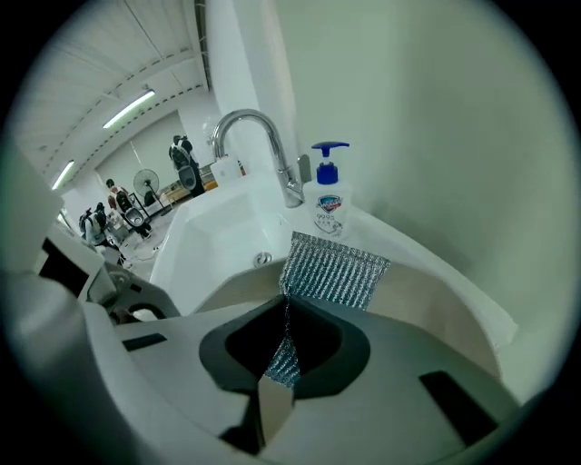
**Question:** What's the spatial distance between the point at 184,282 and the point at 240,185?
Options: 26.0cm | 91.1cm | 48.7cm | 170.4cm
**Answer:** 48.7cm

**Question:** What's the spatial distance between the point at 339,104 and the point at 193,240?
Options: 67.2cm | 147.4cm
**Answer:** 67.2cm

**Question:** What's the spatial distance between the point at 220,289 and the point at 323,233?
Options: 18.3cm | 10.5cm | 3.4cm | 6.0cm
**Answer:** 18.3cm

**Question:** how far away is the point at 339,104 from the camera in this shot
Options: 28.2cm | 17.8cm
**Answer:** 28.2cm

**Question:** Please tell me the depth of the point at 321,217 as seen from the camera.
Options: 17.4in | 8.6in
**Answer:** 8.6in

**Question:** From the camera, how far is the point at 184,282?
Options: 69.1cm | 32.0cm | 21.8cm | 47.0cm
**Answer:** 32.0cm

